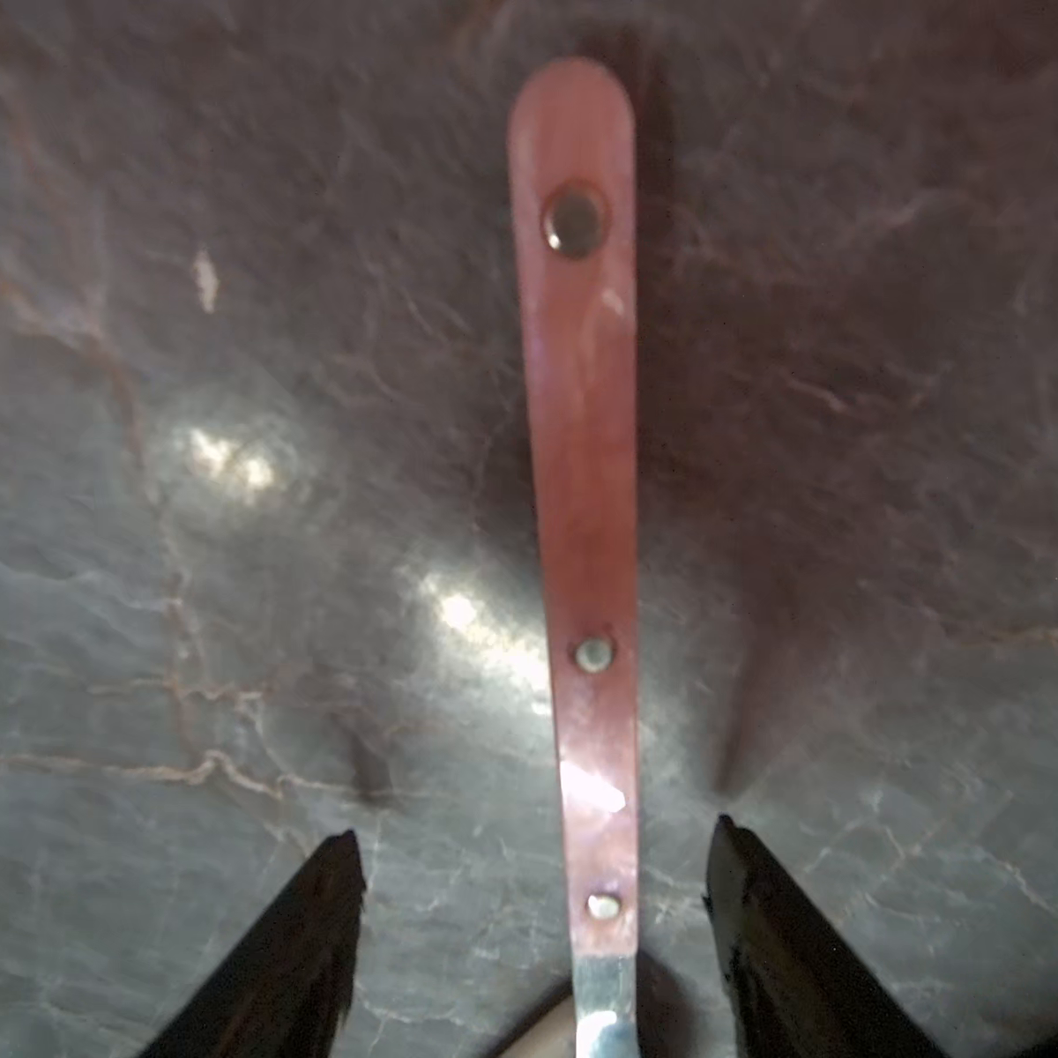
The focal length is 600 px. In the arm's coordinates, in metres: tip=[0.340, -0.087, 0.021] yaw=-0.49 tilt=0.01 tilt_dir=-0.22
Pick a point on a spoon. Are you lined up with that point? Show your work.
Spoon: pixel (584, 442)
Spot straight below the gripper: (538, 810)
Offset right in the image ≈ 0.006 m
Offset up in the image ≈ 0.065 m
Image right, in the arm's axes = (cos(yaw), sin(yaw)) = (cos(-0.49), sin(-0.49)) = (0.882, -0.471)
Image up, in the arm's axes = (-sin(yaw), cos(yaw)) = (0.471, 0.882)
Move = offset right × image right + offset up × image up = 0.006 × (0.882, -0.471) + 0.065 × (0.471, 0.882) = (0.036, 0.055) m
New position = tip + move = (0.340, -0.087) + (0.036, 0.055) = (0.376, -0.032) m
Distance to move = √(0.036² + 0.055²) = 0.066 m
Lined up (within 0.02 m)? 0.066 ≥ 0.02, so no
